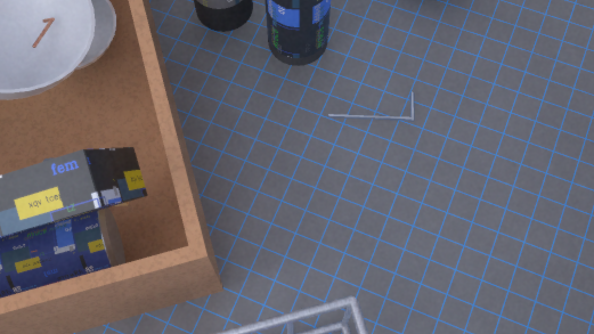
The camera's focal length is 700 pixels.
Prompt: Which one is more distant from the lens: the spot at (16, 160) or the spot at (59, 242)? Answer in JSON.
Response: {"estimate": "spot at (16, 160)"}

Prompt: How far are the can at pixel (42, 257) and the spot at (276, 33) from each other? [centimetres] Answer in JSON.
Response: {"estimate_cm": 29.3}

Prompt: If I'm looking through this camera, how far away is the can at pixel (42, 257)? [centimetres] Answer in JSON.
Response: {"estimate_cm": 56.2}

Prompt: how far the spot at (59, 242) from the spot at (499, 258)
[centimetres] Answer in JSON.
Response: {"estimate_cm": 38.1}

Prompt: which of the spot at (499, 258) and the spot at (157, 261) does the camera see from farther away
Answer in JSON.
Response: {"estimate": "spot at (499, 258)"}

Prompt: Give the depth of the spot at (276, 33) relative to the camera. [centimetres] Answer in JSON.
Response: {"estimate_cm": 66.5}

